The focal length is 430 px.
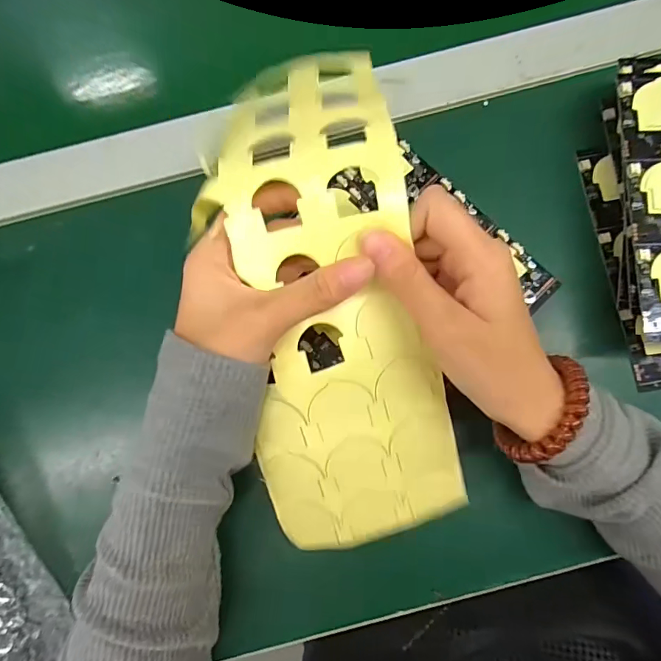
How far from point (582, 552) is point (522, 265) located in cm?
19.0

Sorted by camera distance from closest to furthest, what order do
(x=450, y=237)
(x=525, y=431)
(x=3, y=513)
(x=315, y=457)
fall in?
(x=450, y=237), (x=525, y=431), (x=315, y=457), (x=3, y=513)

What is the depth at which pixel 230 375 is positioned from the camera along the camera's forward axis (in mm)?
182

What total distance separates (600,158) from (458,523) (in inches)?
10.83

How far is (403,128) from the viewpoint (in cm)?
37.5

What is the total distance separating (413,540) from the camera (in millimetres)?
334

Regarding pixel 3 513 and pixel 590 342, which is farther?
pixel 590 342

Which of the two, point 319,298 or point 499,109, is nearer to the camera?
point 319,298

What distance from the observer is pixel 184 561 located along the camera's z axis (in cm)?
20.7

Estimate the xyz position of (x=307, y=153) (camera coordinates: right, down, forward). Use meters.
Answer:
(-0.011, -0.081, 0.198)

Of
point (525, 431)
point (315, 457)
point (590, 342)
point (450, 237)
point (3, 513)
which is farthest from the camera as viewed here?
point (590, 342)

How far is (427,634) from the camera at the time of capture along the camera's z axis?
29.4cm

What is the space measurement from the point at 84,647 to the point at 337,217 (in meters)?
0.231

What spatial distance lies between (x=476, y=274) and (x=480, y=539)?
0.231 meters

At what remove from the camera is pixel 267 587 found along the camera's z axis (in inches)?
12.05

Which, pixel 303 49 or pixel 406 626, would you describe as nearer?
pixel 406 626

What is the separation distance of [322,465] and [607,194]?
248 mm

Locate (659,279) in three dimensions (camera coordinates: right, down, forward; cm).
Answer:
(18.1, -2.8, 23.8)

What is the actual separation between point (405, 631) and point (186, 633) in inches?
6.34

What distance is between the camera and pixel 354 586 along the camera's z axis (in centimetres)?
32.3

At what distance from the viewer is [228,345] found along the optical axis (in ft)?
0.601

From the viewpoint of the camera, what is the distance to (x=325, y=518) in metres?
0.240

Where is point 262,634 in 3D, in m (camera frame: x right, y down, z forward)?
(-0.047, 0.208, 0.296)
